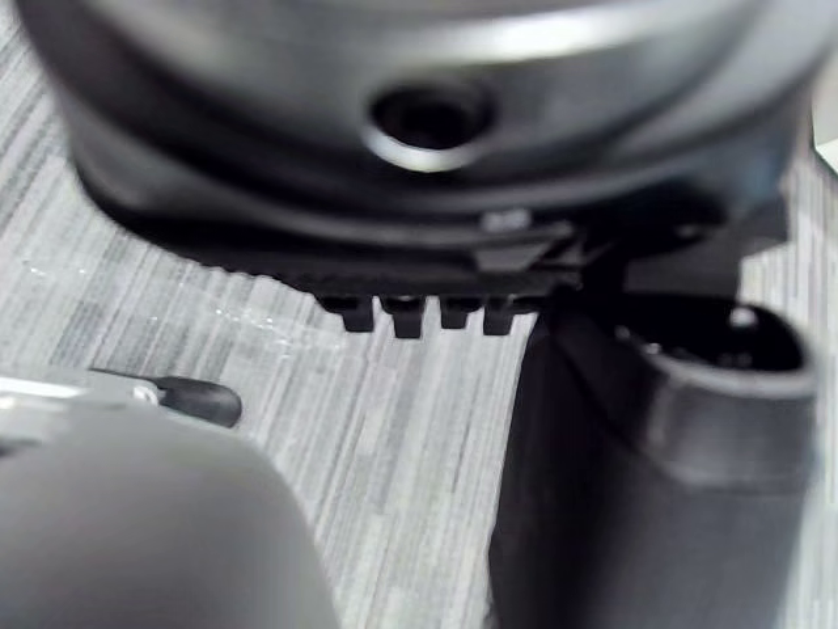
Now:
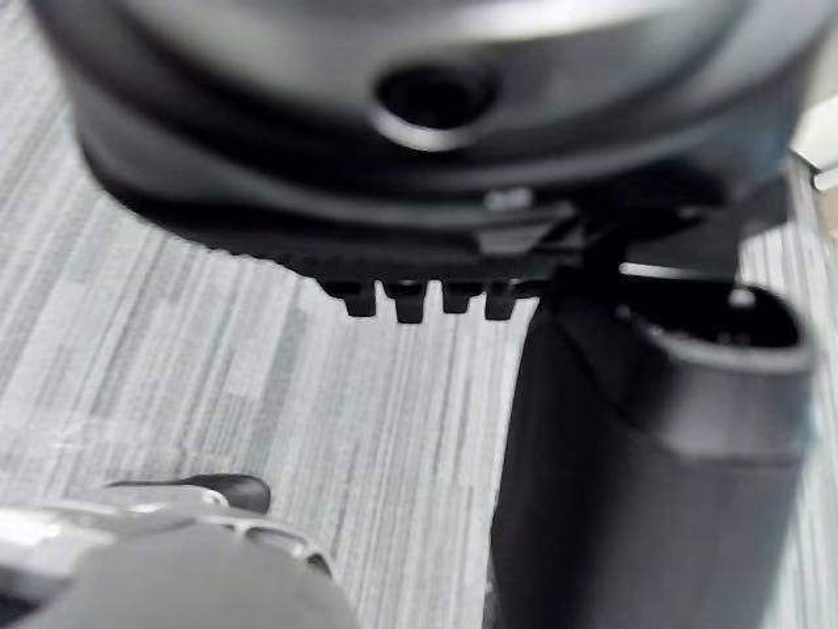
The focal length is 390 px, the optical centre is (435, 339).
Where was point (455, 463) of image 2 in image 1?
hidden
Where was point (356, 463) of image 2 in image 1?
[482, 374]
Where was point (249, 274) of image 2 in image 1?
hidden
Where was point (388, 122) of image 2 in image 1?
moved
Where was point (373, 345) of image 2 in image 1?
hidden
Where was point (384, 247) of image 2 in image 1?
on the gripper
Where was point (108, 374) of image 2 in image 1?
hidden
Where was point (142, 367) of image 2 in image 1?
hidden
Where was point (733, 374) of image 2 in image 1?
moved
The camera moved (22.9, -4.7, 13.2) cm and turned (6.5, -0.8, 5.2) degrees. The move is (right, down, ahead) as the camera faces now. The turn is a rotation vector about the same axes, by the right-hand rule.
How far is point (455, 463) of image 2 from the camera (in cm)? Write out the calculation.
Same point in image 1: hidden, so can't triangulate
Depth by eye ~ 66.9 cm
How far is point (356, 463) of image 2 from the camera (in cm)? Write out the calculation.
Same point in image 1: (482, 374)
Lens distortion: small
Corrected for the turn = (482, 374) rotated by (-6.5, 0.8, -5.2) degrees = (493, 415)
Parallax in x = 493 - 356 = 137 px
Pixels from centre = 493 - 435 = 58 px
Depth = (focal length * move right - pixels from centre * move ahead) / parallax = (390 * 22.9 - 58 * 13.2) / 137 = (8931 - 765.6) / 137 = 8165.4 / 137 = 59.6 cm
